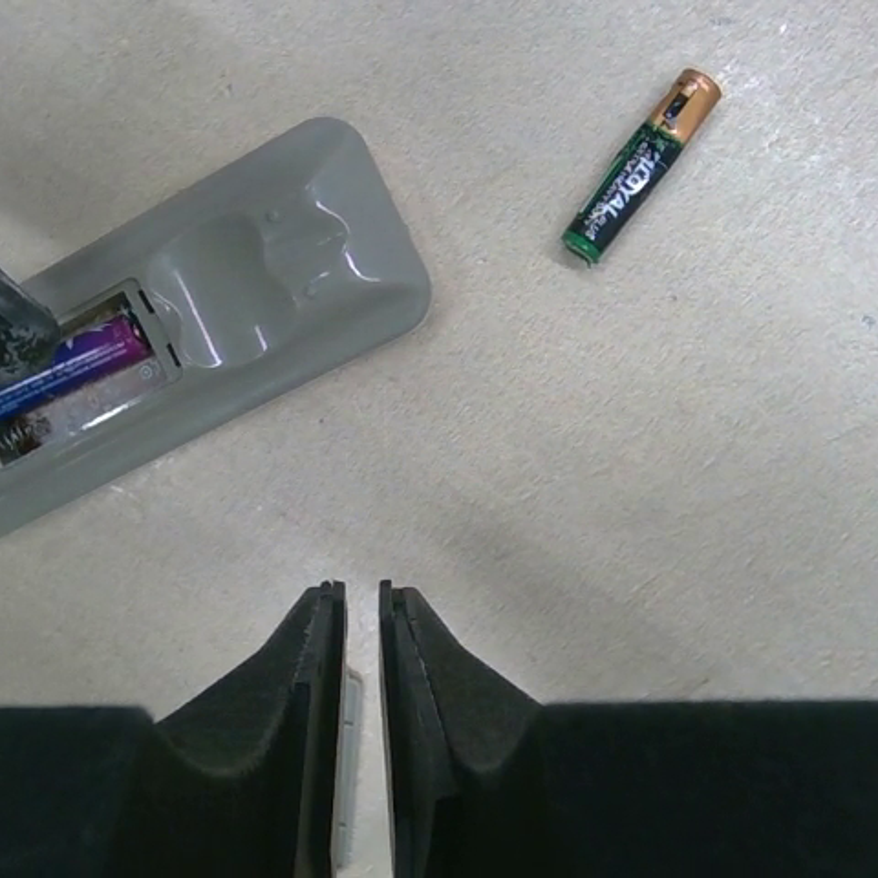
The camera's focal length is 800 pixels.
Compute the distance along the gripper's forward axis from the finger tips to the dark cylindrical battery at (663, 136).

77 mm

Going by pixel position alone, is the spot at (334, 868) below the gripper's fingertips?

yes

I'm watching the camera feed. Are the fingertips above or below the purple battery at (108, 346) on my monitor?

below

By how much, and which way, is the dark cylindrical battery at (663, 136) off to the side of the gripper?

right: 62 mm

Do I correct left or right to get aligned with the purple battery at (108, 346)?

left

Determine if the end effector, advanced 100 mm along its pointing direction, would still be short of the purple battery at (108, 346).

no

